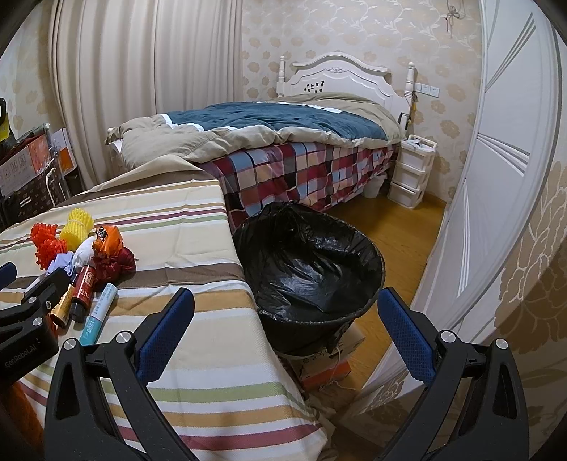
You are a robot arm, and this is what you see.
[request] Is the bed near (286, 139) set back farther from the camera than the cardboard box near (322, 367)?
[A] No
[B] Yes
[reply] [B] Yes
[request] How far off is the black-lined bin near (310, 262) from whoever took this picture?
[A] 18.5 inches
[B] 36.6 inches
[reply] [A] 18.5 inches
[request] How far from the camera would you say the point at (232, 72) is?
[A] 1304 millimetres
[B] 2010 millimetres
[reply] [B] 2010 millimetres
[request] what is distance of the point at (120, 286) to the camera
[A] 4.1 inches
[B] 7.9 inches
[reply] [B] 7.9 inches
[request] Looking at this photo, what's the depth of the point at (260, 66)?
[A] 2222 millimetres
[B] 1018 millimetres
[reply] [A] 2222 millimetres
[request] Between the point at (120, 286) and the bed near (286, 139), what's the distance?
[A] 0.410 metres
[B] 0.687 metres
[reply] [B] 0.687 metres
